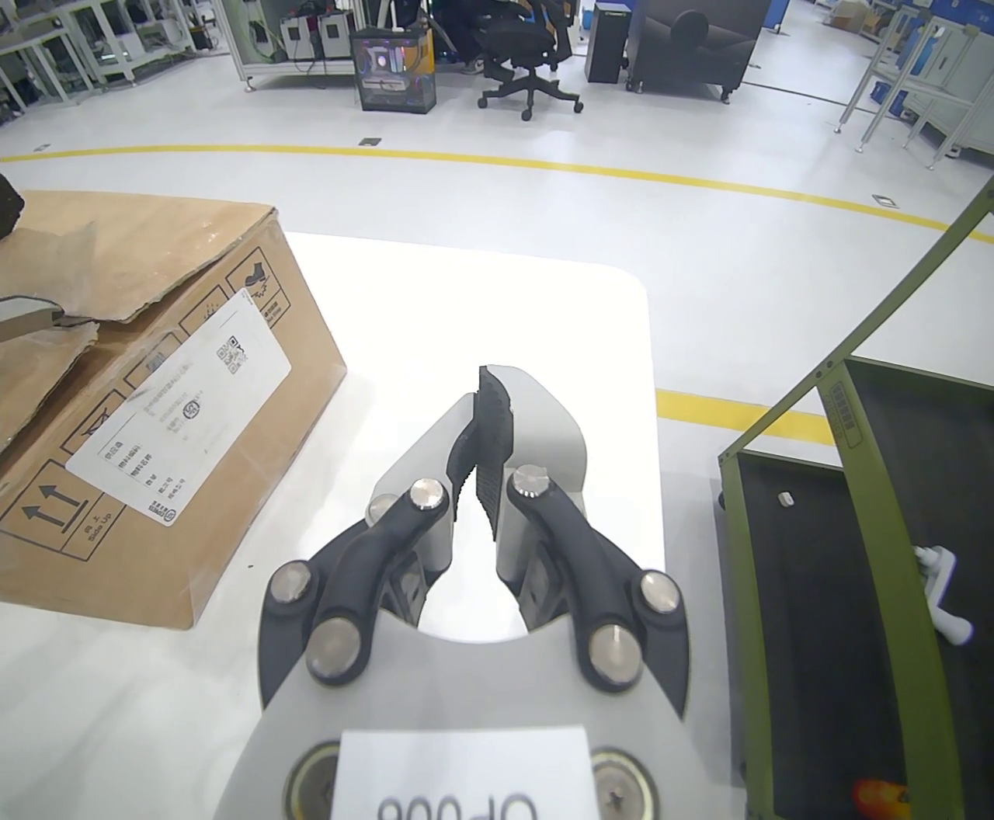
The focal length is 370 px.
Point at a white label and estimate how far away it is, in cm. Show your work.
Pixel: (177, 404)
Edges: (115, 498), (264, 320)
Apparent size = sqrt((264 - 115)^2 + (498 - 320)^2) = 232 px
Real size: about 12.7 cm
Distance from the camera = focal length * real size / apparent size = 370 * 12.7 / 232 = 20.3 cm
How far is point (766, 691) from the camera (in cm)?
56.3
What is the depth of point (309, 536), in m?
0.276
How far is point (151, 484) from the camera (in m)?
0.194
